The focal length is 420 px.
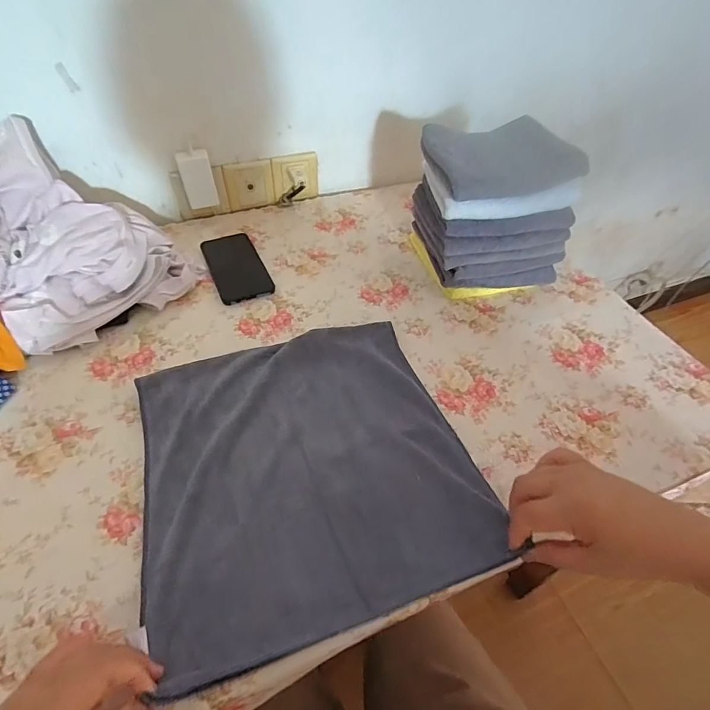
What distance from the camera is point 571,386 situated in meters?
0.530

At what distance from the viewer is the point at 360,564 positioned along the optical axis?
0.378 metres

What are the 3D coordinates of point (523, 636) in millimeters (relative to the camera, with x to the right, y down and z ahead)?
(394, 657, 981)

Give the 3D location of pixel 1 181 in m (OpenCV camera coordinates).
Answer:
(-0.472, -0.231, 0.561)

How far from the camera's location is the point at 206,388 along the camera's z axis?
1.633 feet

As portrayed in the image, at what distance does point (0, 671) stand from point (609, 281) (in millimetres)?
1769

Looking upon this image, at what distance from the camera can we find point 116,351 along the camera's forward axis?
1.771 feet

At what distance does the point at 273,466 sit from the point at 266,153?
0.565 metres

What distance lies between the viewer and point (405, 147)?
806 millimetres

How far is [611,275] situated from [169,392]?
1.538m

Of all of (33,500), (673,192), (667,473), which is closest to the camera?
(33,500)

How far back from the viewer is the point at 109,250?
555 millimetres

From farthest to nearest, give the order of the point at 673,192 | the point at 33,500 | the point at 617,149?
the point at 673,192, the point at 617,149, the point at 33,500

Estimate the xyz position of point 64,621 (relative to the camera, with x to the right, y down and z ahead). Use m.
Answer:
(-0.240, 0.220, 0.347)

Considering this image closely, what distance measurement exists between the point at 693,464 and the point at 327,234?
600 mm

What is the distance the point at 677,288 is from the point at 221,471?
65.48 inches

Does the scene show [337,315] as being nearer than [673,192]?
Yes

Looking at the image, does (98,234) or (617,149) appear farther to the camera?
(617,149)

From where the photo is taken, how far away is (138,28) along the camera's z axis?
1.914 ft

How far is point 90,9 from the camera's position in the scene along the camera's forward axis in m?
0.549

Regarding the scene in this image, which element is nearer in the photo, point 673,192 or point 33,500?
point 33,500

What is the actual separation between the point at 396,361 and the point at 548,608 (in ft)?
2.822

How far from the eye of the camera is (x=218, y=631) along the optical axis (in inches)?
13.37
